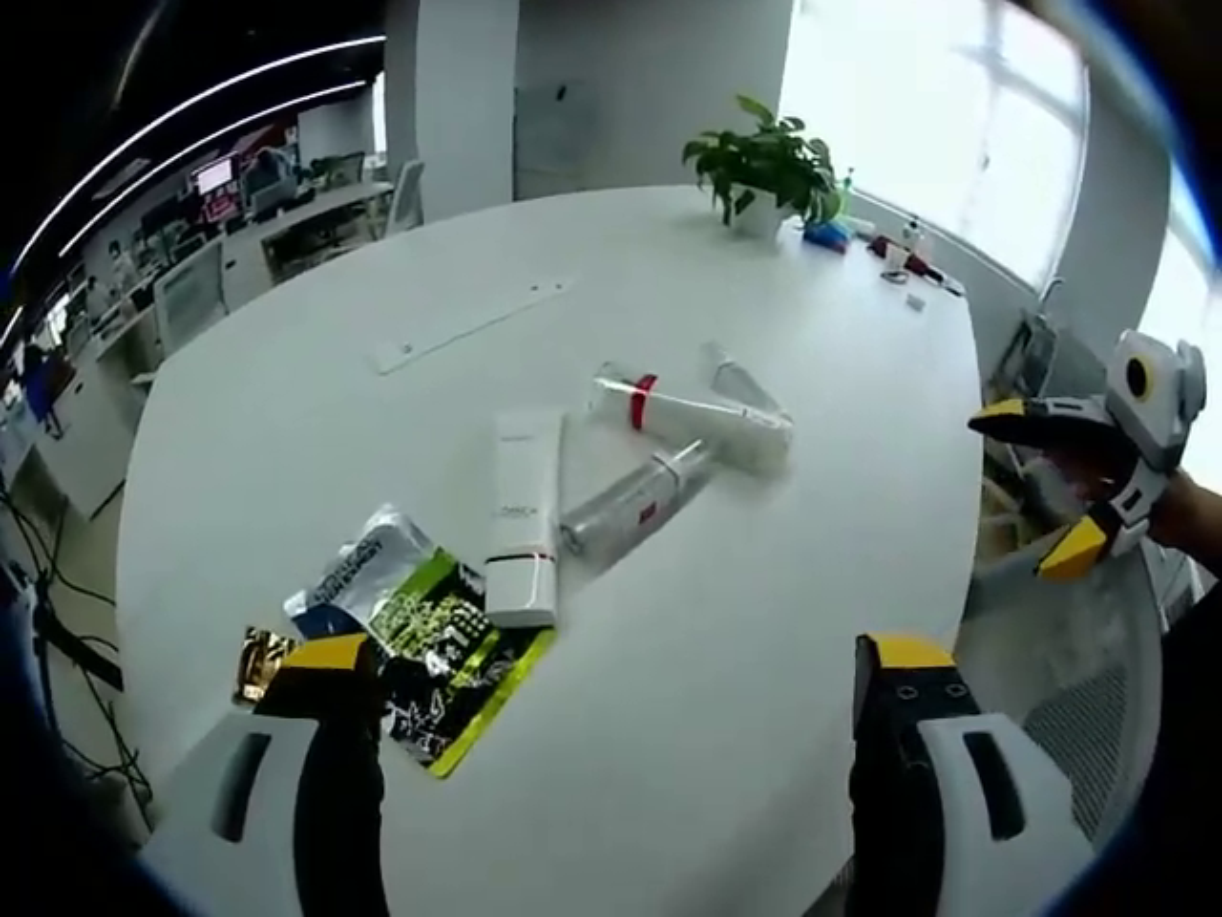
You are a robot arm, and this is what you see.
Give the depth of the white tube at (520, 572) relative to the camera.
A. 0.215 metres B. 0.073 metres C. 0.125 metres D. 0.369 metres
A.
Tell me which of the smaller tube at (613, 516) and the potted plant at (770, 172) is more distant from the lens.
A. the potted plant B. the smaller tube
A.
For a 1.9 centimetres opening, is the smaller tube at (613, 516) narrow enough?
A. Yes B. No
B.
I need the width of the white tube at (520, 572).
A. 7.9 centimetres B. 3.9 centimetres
B.
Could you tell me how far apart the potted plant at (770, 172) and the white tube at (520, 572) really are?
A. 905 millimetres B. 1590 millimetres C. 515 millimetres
A.
